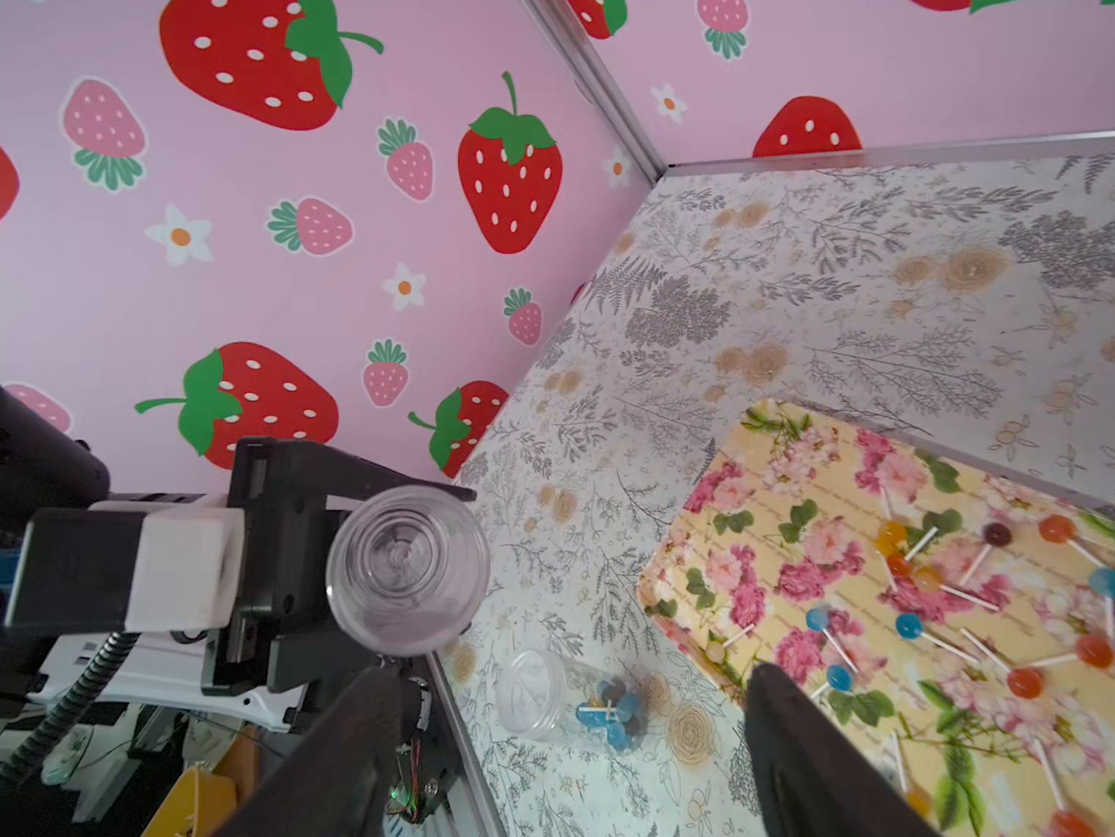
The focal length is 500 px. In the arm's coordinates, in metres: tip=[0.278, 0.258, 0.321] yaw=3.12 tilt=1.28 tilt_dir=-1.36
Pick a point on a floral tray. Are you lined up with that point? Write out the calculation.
Floral tray: pixel (710, 519)
Going straight down, the gripper lands at: (903, 833)
Gap right in the image ≈ -0.072 m
Gap up in the image ≈ 0.213 m
Image right, in the arm's axes = (cos(yaw), sin(yaw)) = (cos(3.12), sin(3.12)) = (-1.000, 0.022)
Image up, in the arm's axes = (-sin(yaw), cos(yaw)) = (-0.022, -1.000)
Move = gap right · image right + gap up · image up = -0.072 · (-1.000, 0.022) + 0.213 · (-0.022, -1.000) = (0.067, -0.215) m
Goal = tip + move = (0.278, 0.258) + (0.067, -0.215) = (0.345, 0.043) m
Distance to move = √(0.067² + (-0.215)²) = 0.225 m
Lined up (within 0.02 m)? 0.225 ≥ 0.02, so no
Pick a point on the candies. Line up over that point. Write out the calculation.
Candies: pixel (998, 534)
Going straight down, the gripper lands at: (903, 833)
Gap right in the image ≈ 0.111 m
Gap up in the image ≈ 0.133 m
Image right, in the arm's axes = (cos(yaw), sin(yaw)) = (cos(3.12), sin(3.12)) = (-1.000, 0.022)
Image up, in the arm's axes = (-sin(yaw), cos(yaw)) = (-0.022, -1.000)
Move = gap right · image right + gap up · image up = 0.111 · (-1.000, 0.022) + 0.133 · (-0.022, -1.000) = (-0.114, -0.131) m
Goal = tip + move = (0.278, 0.258) + (-0.114, -0.131) = (0.164, 0.127) m
Distance to move = √((-0.114)² + (-0.131)²) = 0.174 m
Lined up before the move (within 0.02 m)? 0.174 ≥ 0.02, so no
